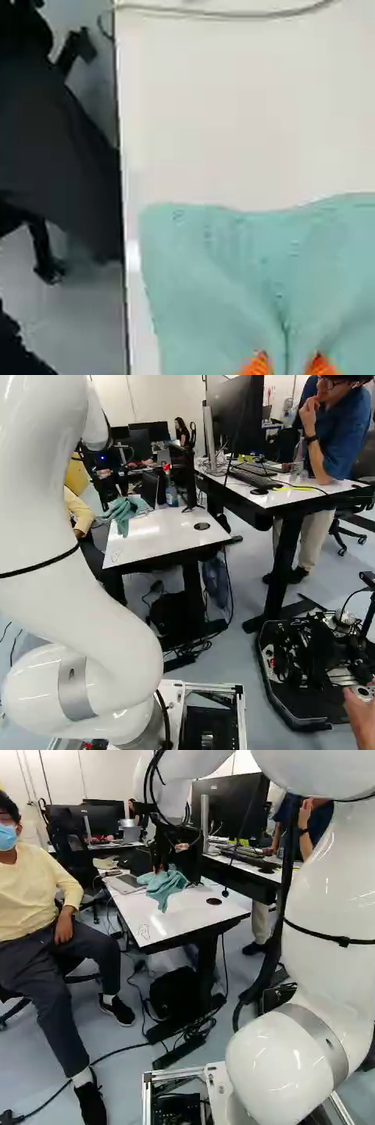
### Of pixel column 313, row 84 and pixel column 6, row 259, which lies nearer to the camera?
pixel column 313, row 84

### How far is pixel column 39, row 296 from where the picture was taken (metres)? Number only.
1.282

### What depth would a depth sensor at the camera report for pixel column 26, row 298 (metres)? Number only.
1.289

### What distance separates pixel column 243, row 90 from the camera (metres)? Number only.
0.467

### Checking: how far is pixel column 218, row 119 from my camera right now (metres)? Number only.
0.463

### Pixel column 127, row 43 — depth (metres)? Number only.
0.510

